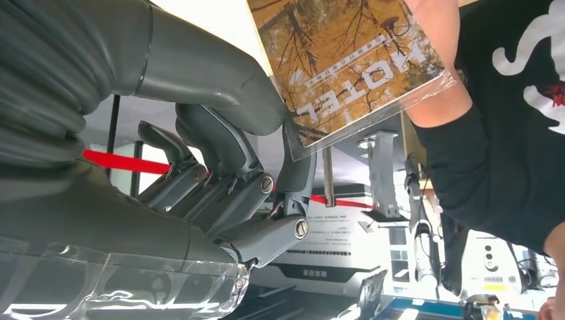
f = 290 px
distance from camera to the spot at pixel (x=486, y=173), in cm? Number only.
43.4
